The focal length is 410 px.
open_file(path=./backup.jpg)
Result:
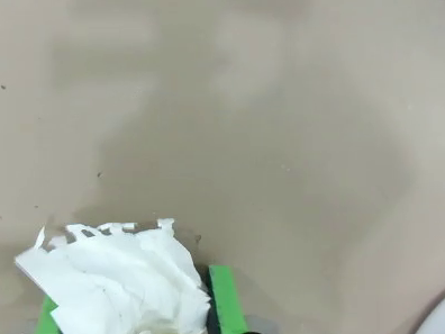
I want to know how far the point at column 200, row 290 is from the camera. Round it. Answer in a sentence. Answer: The estimated depth of the point at column 200, row 290 from the camera is 13 cm.
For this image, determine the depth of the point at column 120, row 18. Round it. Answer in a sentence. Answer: Relative to the camera, the point at column 120, row 18 sits at a depth of 12 cm.
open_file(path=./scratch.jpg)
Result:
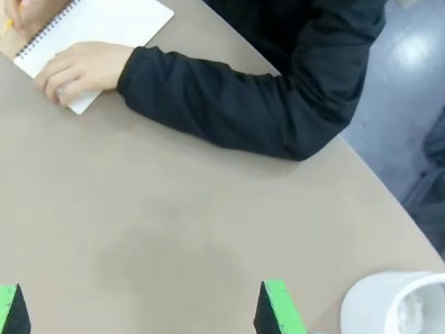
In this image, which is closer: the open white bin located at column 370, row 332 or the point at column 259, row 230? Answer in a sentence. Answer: Measured from the camera, the closer of the open white bin located at column 370, row 332 and the point at column 259, row 230 is the open white bin located at column 370, row 332.
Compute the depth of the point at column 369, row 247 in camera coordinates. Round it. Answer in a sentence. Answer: The point at column 369, row 247 is at a depth of 54 cm.
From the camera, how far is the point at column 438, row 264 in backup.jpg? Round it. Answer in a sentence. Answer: The camera depth at the point at column 438, row 264 in backup.jpg is 17 cm.
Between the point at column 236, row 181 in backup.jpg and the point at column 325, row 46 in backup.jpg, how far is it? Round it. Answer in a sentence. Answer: Measured in 3D, the distance from the point at column 325, row 46 in backup.jpg to the point at column 236, row 181 in backup.jpg is 6 cm.
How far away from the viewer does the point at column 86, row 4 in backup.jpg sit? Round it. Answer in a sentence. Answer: The point at column 86, row 4 in backup.jpg lies at roughly 12 cm from the camera.
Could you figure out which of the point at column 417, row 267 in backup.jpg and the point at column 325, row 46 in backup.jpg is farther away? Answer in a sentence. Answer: Of the point at column 417, row 267 in backup.jpg and the point at column 325, row 46 in backup.jpg, the more remote from the camera is the point at column 417, row 267 in backup.jpg.
